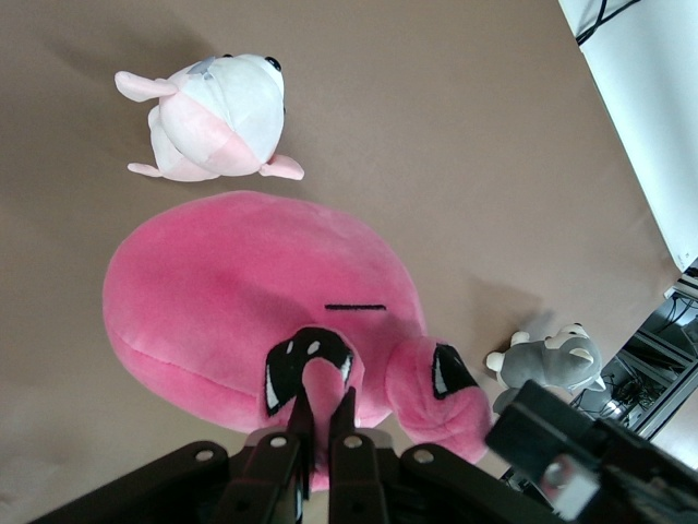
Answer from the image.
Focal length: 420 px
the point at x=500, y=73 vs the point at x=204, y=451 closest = the point at x=204, y=451
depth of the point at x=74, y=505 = 91mm
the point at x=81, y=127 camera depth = 432mm
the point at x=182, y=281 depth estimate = 196mm
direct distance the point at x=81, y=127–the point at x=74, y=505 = 450mm
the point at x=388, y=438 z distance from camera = 126mm
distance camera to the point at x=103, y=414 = 576mm
